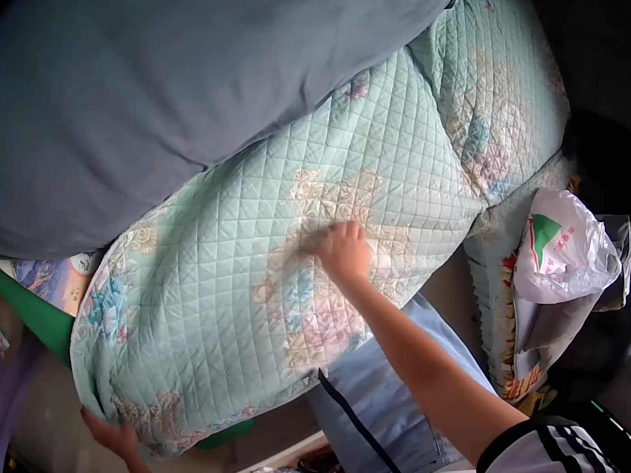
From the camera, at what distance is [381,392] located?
1.564ft

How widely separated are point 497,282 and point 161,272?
0.989m

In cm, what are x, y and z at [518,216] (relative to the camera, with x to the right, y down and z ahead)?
(62.9, -7.7, 69.8)

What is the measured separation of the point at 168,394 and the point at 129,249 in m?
0.290

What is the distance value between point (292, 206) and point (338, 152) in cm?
12.7

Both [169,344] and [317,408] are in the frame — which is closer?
[169,344]

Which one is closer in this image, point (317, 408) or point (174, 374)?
point (174, 374)

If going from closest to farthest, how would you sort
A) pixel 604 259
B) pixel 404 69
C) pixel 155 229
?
pixel 155 229
pixel 404 69
pixel 604 259

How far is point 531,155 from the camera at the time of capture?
0.629 meters

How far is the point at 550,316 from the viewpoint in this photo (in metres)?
0.781

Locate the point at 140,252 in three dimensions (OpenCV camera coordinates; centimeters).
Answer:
(-29.2, 2.0, 39.4)

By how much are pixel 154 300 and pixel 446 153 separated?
26.03 inches

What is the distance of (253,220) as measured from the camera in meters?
0.442

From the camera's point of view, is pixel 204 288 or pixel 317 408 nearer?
pixel 204 288

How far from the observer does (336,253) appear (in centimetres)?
47.6

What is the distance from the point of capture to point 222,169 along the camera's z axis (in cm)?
43.6

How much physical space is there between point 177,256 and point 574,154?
133.8cm

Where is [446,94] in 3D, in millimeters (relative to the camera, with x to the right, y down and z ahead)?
(291, -340, 531)

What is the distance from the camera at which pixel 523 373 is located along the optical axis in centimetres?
116.0

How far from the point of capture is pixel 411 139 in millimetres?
518

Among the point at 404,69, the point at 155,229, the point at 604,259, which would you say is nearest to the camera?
the point at 155,229

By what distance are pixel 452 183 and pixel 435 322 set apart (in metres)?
0.370

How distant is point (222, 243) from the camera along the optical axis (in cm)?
42.4
